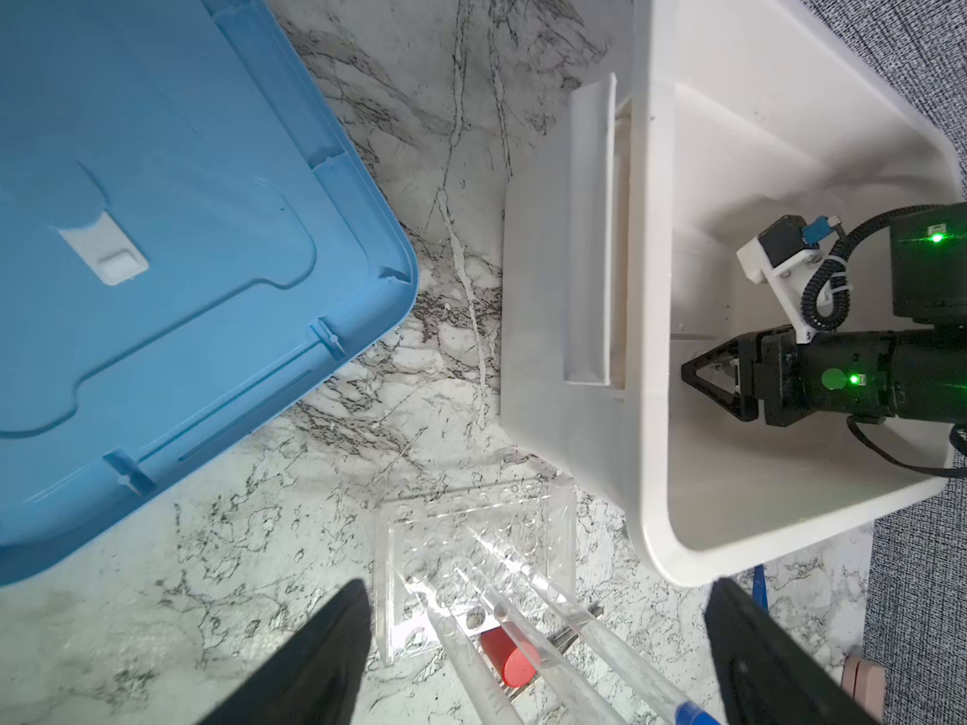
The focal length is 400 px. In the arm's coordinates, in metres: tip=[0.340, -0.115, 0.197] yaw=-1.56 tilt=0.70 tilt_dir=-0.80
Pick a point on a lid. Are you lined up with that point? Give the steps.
Lid: pixel (179, 258)
Spot straight below the gripper: (373, 458)
Offset right in the image ≈ -0.092 m
Offset up in the image ≈ 0.104 m
Image right, in the arm's axes = (cos(yaw), sin(yaw)) = (cos(-1.56), sin(-1.56)) = (0.011, -1.000)
Image up, in the arm's axes = (-sin(yaw), cos(yaw)) = (1.000, 0.011)
Move = offset right × image right + offset up × image up = -0.092 × (0.011, -1.000) + 0.104 × (1.000, 0.011) = (0.103, 0.093) m
New position = tip + move = (0.340, -0.115) + (0.103, 0.093) = (0.443, -0.022) m
Distance to move = √(0.103² + 0.093²) = 0.139 m
Lined up (within 0.02 m)? 0.139 ≥ 0.02, so no
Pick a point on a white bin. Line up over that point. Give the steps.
White bin: pixel (755, 127)
Spot straight below the gripper: (373, 458)
Offset right in the image ≈ 0.199 m
Offset up in the image ≈ 0.191 m
Image right, in the arm's axes = (cos(yaw), sin(yaw)) = (cos(-1.56), sin(-1.56)) = (0.011, -1.000)
Image up, in the arm's axes = (-sin(yaw), cos(yaw)) = (1.000, 0.011)
Move = offset right × image right + offset up × image up = 0.199 × (0.011, -1.000) + 0.191 × (1.000, 0.011) = (0.193, -0.197) m
New position = tip + move = (0.340, -0.115) + (0.193, -0.197) = (0.533, -0.312) m
Distance to move = √(0.193² + (-0.197)²) = 0.276 m
Lined up to begin with (within 0.02 m)? 0.276 ≥ 0.02, so no
